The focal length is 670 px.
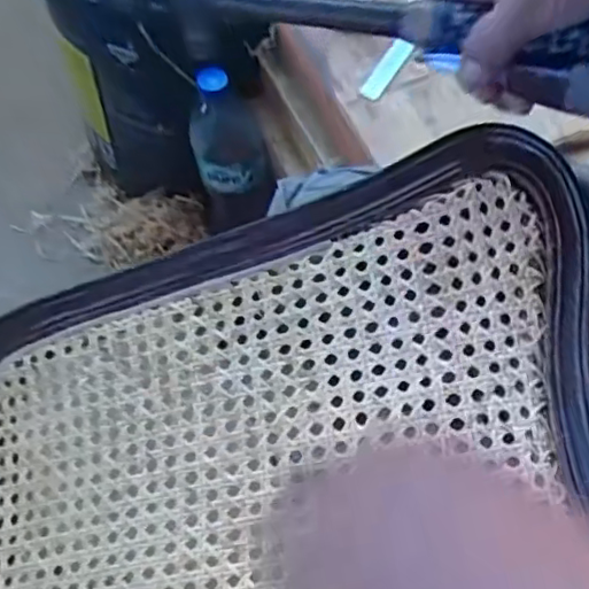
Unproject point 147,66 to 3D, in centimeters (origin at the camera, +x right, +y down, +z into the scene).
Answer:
(-14.4, -22.7, 78.8)

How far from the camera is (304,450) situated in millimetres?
411

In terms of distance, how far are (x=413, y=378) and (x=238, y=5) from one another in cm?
22.9

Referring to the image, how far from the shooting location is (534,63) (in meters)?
0.39

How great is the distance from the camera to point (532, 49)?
0.39 meters

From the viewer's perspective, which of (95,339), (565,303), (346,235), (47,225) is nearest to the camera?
(565,303)

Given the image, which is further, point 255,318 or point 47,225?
point 47,225

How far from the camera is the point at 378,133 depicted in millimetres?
626

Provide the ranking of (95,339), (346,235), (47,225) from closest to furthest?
(346,235)
(95,339)
(47,225)

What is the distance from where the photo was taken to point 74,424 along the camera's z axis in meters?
0.49

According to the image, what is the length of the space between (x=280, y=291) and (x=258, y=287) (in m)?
0.02

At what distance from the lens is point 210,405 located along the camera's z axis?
450 mm

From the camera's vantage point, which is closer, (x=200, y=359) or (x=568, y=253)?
(x=568, y=253)

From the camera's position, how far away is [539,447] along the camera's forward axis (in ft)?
1.17

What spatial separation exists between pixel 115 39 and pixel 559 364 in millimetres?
580

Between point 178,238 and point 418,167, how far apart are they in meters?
0.54

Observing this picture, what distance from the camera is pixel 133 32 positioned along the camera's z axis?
0.75 metres

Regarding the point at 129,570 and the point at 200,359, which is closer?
the point at 129,570

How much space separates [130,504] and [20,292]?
1.680ft

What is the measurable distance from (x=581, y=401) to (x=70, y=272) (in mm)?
723

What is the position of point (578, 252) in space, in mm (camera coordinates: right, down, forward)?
(174, -26, 398)

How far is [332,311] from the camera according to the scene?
0.44 metres

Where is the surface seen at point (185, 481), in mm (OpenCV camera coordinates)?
(-70, 123, 435)
